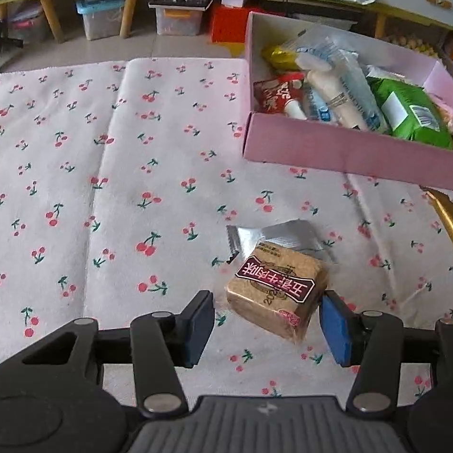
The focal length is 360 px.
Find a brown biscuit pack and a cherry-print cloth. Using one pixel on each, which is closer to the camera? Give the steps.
Brown biscuit pack: at (275, 289), depth ≈ 14.6 cm
Cherry-print cloth: at (87, 190), depth ≈ 22.8 cm
Depths: 14.6 < 22.8
Closer to the camera: brown biscuit pack
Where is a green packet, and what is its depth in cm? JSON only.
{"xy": [410, 113], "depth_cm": 28.5}
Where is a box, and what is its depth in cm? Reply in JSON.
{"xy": [275, 138], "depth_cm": 25.1}
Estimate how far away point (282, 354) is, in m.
0.187
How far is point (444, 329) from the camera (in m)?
0.089
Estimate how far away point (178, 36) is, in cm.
98.6
